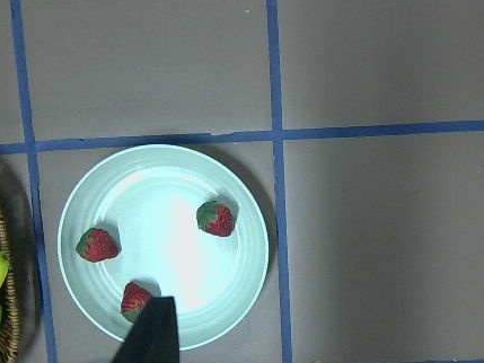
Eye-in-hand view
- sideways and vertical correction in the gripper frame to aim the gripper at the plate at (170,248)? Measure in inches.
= left: 5.6; down: 4.0
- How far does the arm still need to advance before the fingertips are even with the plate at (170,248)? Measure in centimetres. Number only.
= 33.8
